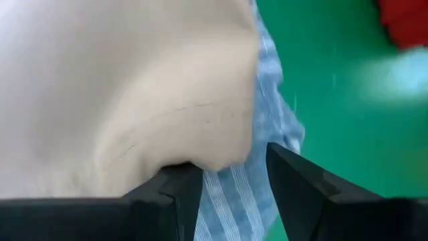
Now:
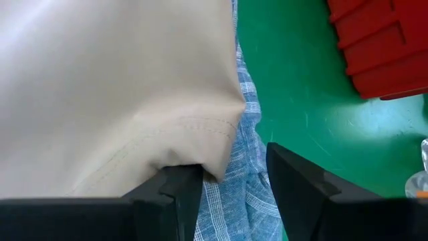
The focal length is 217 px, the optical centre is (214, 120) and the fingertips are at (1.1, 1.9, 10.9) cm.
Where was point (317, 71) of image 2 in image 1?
[346, 22]
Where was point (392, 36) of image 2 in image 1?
out of view
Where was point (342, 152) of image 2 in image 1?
[376, 112]
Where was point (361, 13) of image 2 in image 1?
out of view
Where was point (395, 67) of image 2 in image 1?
out of view
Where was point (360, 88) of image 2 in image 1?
[398, 36]
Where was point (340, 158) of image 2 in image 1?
[375, 119]
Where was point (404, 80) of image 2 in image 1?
out of view
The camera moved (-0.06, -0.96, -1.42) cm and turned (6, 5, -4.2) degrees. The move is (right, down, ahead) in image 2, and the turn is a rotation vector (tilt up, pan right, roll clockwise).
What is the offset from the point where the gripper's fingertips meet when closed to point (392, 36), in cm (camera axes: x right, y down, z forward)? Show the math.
In image 1: out of view, so can't triangulate
Estimated depth ≈ 20.1 cm
Right of the camera ≈ 16.7 cm
Down from the camera ≈ -7.9 cm
Offset = (right, down, depth) - fingertips = (16.7, -7.9, 20.1) - (1.1, 1.9, 10.9) = (15.6, -9.8, 9.2) cm
If I closed now, would that point be between the fingertips? no
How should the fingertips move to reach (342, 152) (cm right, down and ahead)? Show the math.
In image 1: (376, 112)
Lens distortion: small
Corrected for the turn = (376, 112) rotated by (-6, -5, 4.2) degrees = (348, 145)
Shift in y = 145 - 152 = -7 px, too small to triangulate
Estimated depth ≈ 23.9 cm
Right of the camera = (x - centre x) × depth / focal length = (342 - 214) × 23.9 / 217 = 14.1 cm
Down from the camera = (y - centre y) × depth / focal length = (152 - 120) × 23.9 / 217 = 3.5 cm
Offset = (right, down, depth) - fingertips = (14.1, 3.5, 23.9) - (1.1, 1.9, 10.9) = (13.0, 1.6, 13.0) cm
If I closed now, would that point be between the fingertips? no
